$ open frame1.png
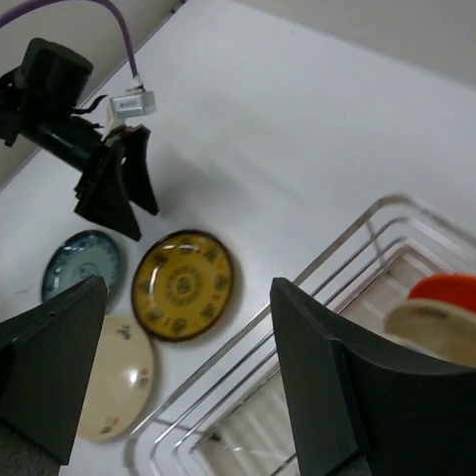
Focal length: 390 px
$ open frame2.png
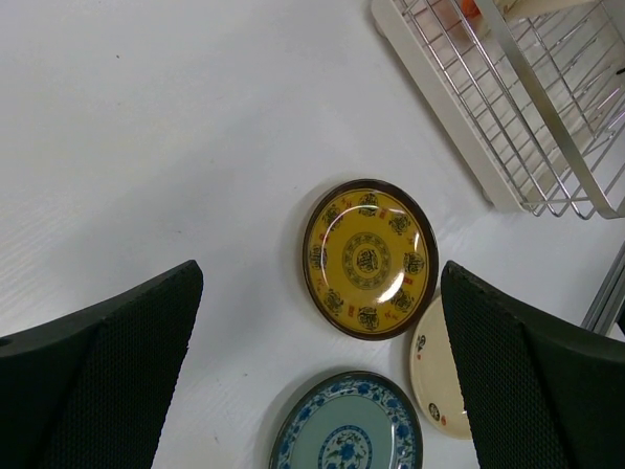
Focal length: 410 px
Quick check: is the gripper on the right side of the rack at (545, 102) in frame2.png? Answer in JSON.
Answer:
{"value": false}
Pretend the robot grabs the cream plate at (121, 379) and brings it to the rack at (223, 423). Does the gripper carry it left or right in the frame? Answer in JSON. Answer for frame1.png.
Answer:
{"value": "right"}
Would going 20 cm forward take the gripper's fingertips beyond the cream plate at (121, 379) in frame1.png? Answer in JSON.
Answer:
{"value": true}
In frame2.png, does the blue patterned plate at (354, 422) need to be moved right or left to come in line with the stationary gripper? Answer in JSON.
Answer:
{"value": "left"}
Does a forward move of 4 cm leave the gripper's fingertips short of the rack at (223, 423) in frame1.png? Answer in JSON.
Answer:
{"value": false}
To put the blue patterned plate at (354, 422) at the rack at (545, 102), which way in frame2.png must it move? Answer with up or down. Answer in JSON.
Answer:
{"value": "up"}
